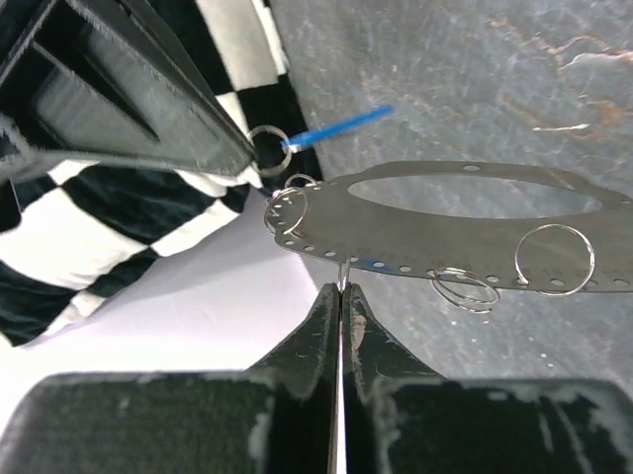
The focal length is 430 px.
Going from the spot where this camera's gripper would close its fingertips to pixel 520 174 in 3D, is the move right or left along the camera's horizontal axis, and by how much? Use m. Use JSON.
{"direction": "right", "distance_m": 0.119}

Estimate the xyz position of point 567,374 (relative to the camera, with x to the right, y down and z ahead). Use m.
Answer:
(0.170, 0.094, 0.276)

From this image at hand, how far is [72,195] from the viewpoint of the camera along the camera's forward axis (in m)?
0.584

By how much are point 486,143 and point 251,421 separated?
0.281m

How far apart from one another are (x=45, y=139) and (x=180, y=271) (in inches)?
25.48

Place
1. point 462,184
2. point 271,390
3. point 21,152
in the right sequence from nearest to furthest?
point 271,390 → point 21,152 → point 462,184

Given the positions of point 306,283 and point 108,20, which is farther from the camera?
point 306,283

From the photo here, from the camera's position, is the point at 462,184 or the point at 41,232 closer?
the point at 462,184

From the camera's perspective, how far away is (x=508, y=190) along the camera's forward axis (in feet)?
0.888

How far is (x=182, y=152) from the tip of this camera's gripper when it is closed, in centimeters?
8.0

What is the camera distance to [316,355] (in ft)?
0.285

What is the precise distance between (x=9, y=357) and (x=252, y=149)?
73.9cm

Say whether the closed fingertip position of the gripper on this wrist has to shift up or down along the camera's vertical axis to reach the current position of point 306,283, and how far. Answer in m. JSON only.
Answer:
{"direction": "down", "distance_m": 0.067}

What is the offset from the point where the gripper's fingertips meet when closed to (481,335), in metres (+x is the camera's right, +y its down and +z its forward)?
(0.130, 0.064, 0.202)

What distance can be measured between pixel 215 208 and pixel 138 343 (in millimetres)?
272

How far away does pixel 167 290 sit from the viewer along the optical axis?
0.775 m

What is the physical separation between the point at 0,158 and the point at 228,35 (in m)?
0.388

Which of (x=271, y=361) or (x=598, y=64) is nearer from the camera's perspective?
(x=271, y=361)

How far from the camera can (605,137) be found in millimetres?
201

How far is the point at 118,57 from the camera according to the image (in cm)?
15.7

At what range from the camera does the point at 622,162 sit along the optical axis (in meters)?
0.197

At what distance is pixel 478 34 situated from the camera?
9.93 inches

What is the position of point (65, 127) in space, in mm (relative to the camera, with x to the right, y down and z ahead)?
(-96, -42, 171)

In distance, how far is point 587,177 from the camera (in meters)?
0.216

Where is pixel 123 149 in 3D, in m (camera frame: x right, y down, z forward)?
(-0.074, -0.034, 0.169)

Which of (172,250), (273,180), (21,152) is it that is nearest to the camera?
(21,152)

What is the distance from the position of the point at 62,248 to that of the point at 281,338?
1.162 ft
